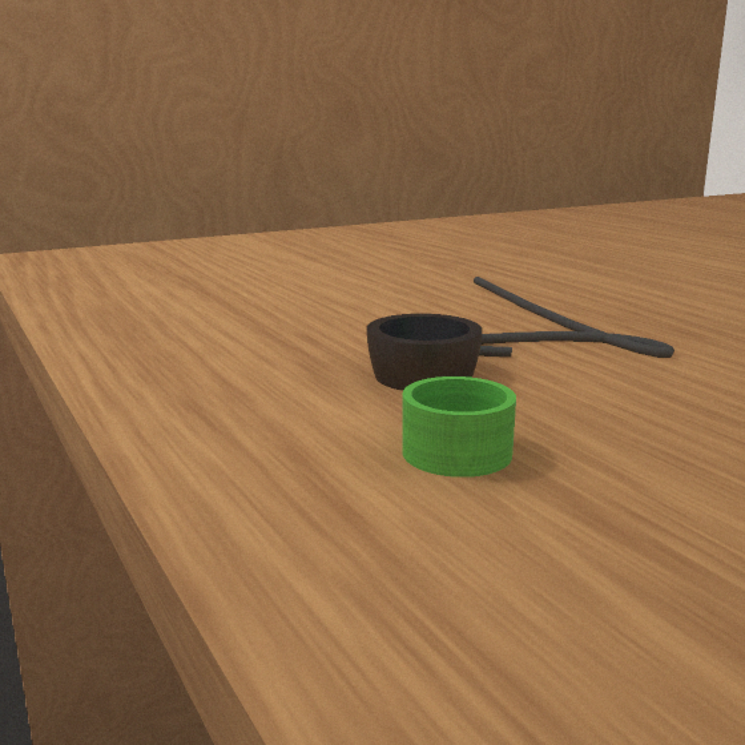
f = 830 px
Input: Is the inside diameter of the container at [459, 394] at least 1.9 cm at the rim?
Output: Yep
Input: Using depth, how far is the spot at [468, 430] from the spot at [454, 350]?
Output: Approx. 7.2 cm
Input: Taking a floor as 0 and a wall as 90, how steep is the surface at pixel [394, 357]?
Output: Approx. 83°
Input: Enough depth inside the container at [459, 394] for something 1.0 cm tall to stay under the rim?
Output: Yep
